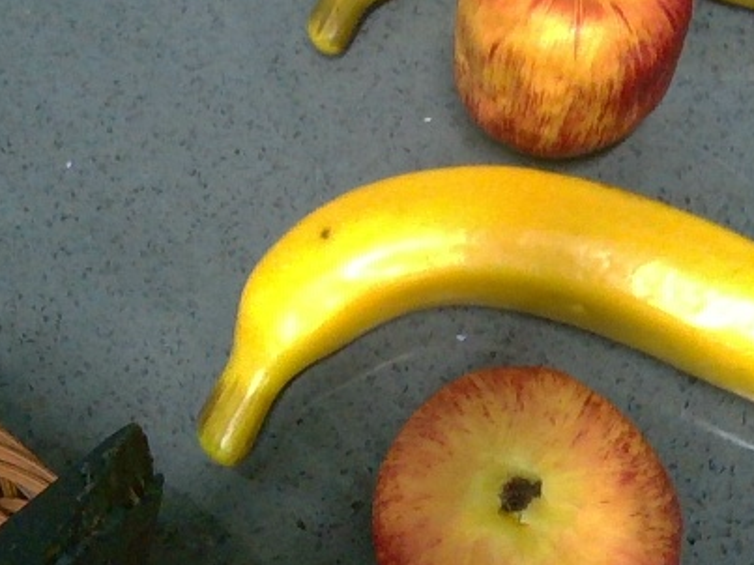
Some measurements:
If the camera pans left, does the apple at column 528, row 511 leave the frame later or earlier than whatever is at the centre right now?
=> earlier
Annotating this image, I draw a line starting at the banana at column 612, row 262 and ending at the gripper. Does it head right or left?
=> left
